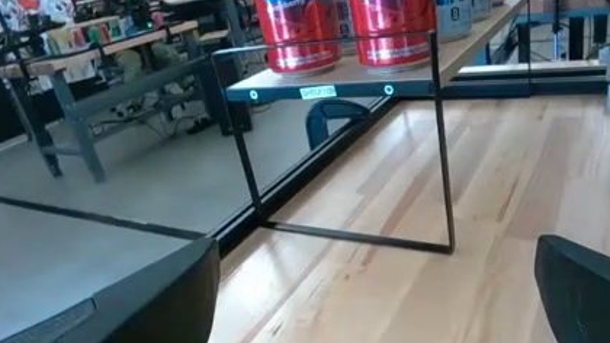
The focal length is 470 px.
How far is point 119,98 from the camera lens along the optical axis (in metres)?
3.388

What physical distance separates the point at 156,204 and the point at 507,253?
262.8cm

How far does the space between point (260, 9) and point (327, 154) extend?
0.245m

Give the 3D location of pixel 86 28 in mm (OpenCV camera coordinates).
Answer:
(-1479, -970, 3300)

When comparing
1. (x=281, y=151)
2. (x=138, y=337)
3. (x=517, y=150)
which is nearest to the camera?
(x=138, y=337)

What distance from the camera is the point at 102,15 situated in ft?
11.648

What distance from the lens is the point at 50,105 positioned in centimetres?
374.9

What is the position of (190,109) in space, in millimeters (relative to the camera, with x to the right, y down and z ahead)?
(-1014, -551, 4304)

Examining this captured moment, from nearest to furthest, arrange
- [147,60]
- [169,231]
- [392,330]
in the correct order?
[392,330] → [169,231] → [147,60]

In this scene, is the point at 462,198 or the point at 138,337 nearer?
the point at 138,337

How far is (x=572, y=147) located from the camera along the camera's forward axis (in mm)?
505

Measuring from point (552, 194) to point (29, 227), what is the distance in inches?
122.32

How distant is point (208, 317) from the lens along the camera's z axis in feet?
0.331

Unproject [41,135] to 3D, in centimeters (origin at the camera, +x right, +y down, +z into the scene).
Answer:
(-201.1, -27.0, 372.5)

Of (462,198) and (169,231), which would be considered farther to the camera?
(169,231)

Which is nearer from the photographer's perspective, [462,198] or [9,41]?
[462,198]

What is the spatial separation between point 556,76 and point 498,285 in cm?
48.4

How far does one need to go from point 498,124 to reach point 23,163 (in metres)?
4.448

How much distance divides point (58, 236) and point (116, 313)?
2953 millimetres

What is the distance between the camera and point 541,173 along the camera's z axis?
0.467 meters

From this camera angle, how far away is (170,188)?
298.1 cm

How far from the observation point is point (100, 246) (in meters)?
2.458

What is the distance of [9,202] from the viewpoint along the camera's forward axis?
11.108ft
